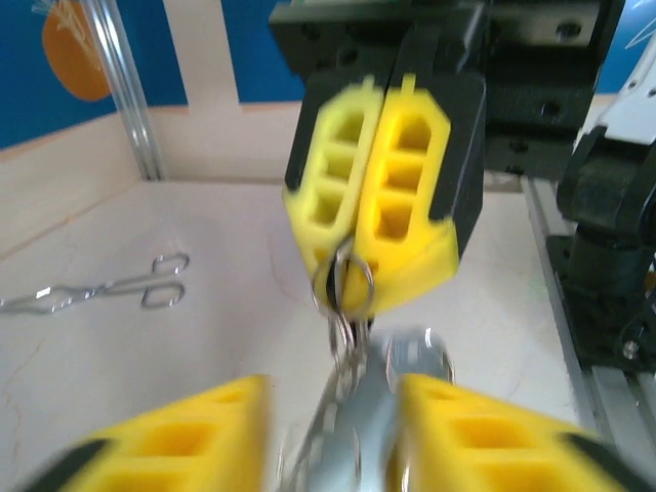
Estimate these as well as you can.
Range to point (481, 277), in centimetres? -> Approximately 43.1 cm
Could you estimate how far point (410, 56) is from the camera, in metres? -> Approximately 0.109 m
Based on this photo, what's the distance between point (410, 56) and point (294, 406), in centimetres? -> Approximately 27.1 cm
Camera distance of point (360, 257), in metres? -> Approximately 0.107 m
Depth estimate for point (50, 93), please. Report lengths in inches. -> Approximately 25.9 in
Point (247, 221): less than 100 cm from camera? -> Yes
